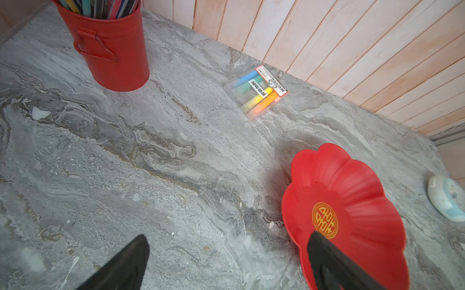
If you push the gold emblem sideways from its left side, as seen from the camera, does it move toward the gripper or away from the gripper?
away from the gripper
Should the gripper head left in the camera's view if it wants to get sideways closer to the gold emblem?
no
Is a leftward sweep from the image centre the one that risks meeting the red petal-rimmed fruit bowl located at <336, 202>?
no
